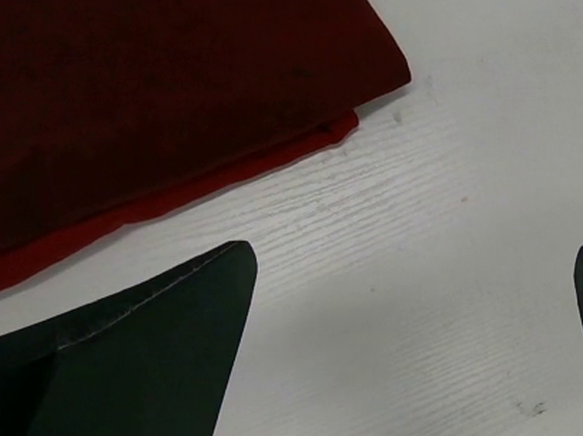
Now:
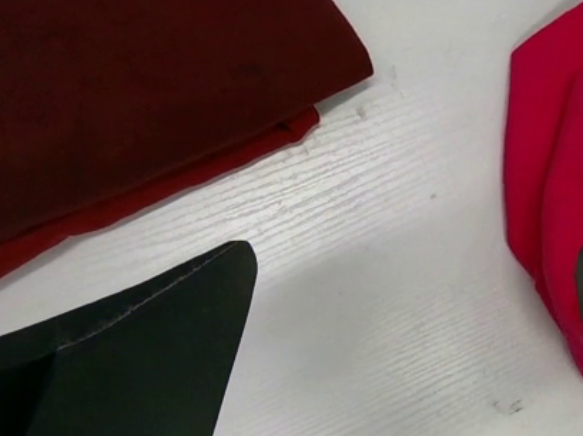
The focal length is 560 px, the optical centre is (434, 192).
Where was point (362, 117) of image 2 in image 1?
[399, 122]
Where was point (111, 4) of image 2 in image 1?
[174, 11]
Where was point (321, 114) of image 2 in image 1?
[360, 118]
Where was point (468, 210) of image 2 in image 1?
[497, 214]
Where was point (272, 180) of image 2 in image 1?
[312, 179]
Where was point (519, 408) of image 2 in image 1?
[542, 410]
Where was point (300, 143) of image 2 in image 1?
[339, 145]
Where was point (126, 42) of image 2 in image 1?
[185, 45]
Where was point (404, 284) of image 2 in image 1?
[433, 283]
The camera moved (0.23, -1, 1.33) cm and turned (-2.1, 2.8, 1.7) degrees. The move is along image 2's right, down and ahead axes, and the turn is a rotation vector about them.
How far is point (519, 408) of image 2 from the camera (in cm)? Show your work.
Match in image 1: (542, 410)
Lens distortion: small
Corrected for the turn = (542, 410) rotated by (2.1, -2.8, -1.7) degrees = (519, 382)
Shift in y = 382 − 408 = -26 px
Pixels from centre = 382 − 192 = 190 px
Depth = (focal length × move down − pixels from centre × move ahead) ÷ shift = (560 × (-1) − 190 × 1.33) ÷ (-26) = (-560 − 252.7) ÷ (-26) = -812.7 ÷ (-26) = 31.3 cm
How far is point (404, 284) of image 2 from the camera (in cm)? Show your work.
Match in image 1: (433, 283)
Lens distortion: small
Corrected for the turn = (433, 283) rotated by (2.1, -2.8, -1.7) degrees = (408, 263)
Shift in y = 263 − 284 = -21 px
Pixels from centre = 263 − 192 = 71 px
Depth = (focal length × move down − pixels from centre × move ahead) ÷ shift = (560 × (-1) − 71 × 1.33) ÷ (-21) = (-560 − 94.43) ÷ (-21) = -654.43 ÷ (-21) = 31.2 cm
